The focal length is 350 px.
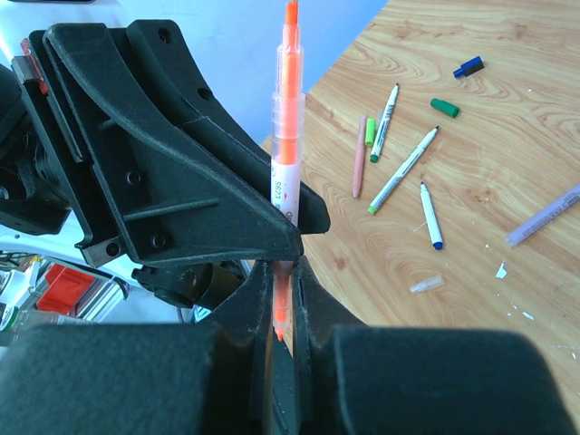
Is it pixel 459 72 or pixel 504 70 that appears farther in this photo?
pixel 459 72

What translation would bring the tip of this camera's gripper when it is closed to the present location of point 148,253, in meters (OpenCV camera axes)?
(-0.053, -0.003, 0.002)

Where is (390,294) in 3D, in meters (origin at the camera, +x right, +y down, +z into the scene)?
(0.108, 0.084, 0.371)

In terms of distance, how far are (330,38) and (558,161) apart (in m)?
0.496

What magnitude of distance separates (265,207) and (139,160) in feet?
0.199

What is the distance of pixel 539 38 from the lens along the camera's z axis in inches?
15.62

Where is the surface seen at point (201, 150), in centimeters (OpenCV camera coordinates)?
(-3.1, -2.3, 12.9)

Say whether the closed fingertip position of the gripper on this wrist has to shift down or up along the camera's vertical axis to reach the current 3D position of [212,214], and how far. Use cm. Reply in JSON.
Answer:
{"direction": "up", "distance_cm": 2.0}

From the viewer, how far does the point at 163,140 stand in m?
0.126

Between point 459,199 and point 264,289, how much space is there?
1.075 feet

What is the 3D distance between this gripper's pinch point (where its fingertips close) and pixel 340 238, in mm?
311

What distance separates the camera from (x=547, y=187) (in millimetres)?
319

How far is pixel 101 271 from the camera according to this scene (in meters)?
0.753

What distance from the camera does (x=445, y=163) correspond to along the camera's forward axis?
40.1 cm

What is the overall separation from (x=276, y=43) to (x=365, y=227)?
41.9cm

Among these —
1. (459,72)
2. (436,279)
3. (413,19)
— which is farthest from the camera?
(413,19)

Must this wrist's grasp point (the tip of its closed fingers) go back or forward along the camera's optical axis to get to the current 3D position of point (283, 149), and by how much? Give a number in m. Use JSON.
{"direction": "back", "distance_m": 0.036}

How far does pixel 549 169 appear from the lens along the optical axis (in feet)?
1.066

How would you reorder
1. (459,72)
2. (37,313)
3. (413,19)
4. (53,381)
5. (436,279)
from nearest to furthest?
1. (53,381)
2. (436,279)
3. (459,72)
4. (413,19)
5. (37,313)

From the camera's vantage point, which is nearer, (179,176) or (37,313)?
(179,176)

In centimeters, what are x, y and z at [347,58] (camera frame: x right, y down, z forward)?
(10.9, -28.4, 63.5)

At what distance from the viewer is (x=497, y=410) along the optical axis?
0.029 m

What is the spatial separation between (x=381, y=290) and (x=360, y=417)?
0.368m

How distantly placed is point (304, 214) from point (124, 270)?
34.8cm

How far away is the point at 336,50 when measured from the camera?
2.293 ft

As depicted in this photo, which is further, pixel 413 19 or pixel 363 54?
pixel 363 54

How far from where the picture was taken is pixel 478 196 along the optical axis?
0.358 m
